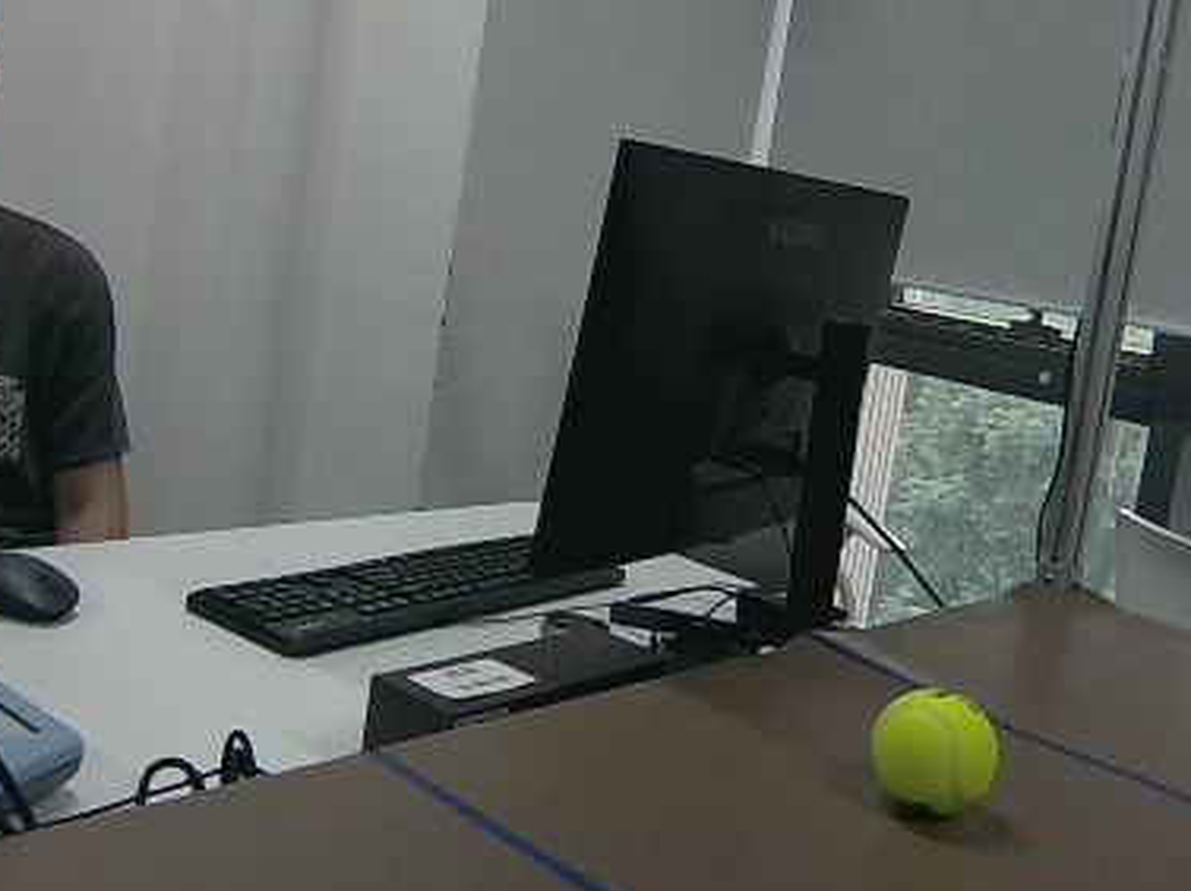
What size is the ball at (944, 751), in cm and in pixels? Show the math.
True size ≈ 7.1 cm
Opposite edges: (873, 751), (999, 751)
Size in pixels = 999 − 873 = 126 px
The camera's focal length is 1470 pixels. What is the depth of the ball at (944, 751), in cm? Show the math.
Depth = focal length × true size ÷ size in pixels = 1470 × 7.1 ÷ 126 = 82.8 cm
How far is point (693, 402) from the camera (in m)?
1.159
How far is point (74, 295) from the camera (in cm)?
163.9
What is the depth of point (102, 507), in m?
1.630
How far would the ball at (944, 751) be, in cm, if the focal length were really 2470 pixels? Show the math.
Depth = focal length × true size ÷ size in pixels = 2470 × 7.1 ÷ 126 = 139.2 cm
